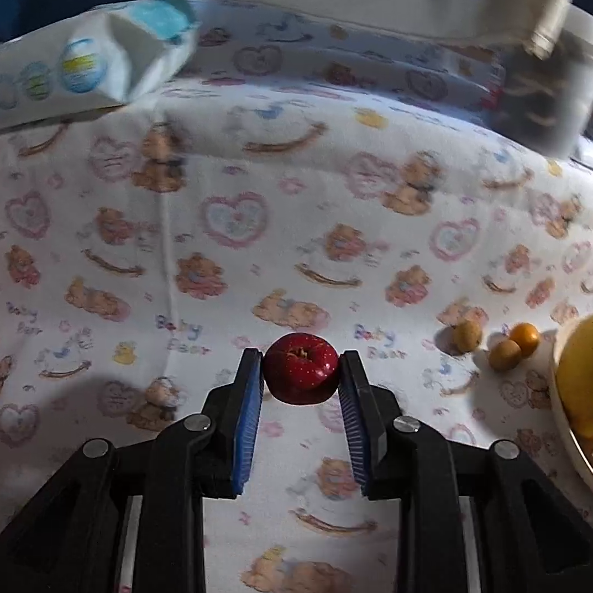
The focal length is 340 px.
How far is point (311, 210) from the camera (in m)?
0.18
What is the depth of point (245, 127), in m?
0.15
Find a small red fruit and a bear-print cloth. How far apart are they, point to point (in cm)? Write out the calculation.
Small red fruit: pixel (299, 367), depth ≈ 11.4 cm
Bear-print cloth: pixel (91, 273), depth ≈ 18.7 cm
Gap in the image plane ≈ 13.5 cm
Depth gap = 18.7 - 11.4 = 7.3 cm
Straight-line distance = √(gap in the image plane² + depth gap²) = √(13.5² + 7.3²) = 15.3 cm
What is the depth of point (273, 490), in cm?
14.4
